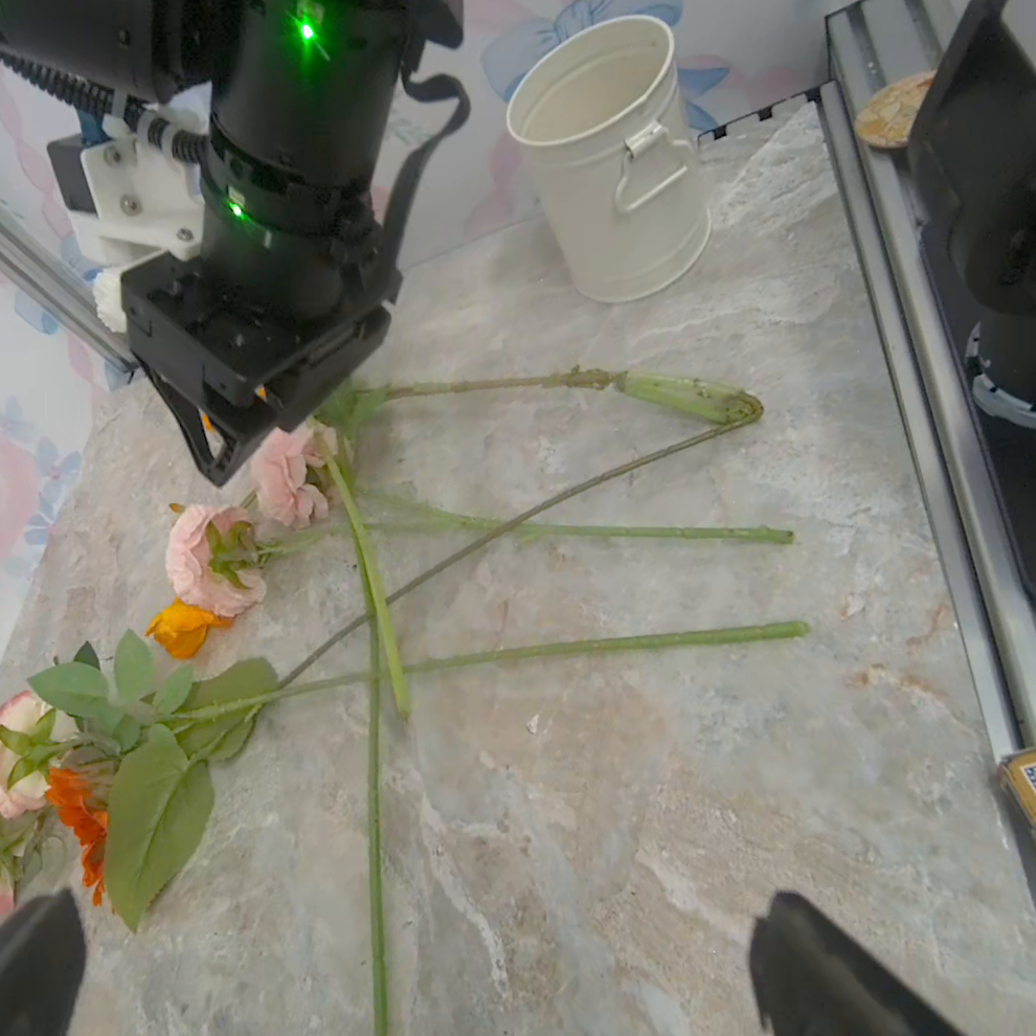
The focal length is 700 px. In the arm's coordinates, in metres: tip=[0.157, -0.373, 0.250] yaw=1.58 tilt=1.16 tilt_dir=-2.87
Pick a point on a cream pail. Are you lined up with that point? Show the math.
Cream pail: pixel (602, 169)
Spot straight below the gripper: (744, 1015)
Offset right in the picture ≈ 0.041 m (measured parallel to the ground, though from here the point appears left of the landing spot)
Offset up in the picture ≈ 0.356 m
Picture right, in the arm's axes = (cos(yaw), sin(yaw)) = (cos(1.58), sin(1.58)) = (-0.009, 1.000)
Picture up, in the arm's axes = (-sin(yaw), cos(yaw)) = (-1.000, -0.009)
Move = offset right × picture right + offset up × picture up = 0.041 × (-0.009, 1.000) + 0.356 × (-1.000, -0.009) = (-0.356, 0.038) m
New position = tip + move = (0.157, -0.373) + (-0.356, 0.038) = (-0.199, -0.335) m
Length of the move = √((-0.356)² + 0.038²) = 0.358 m
Lined up (within 0.02 m)? 0.358 ≥ 0.02, so no
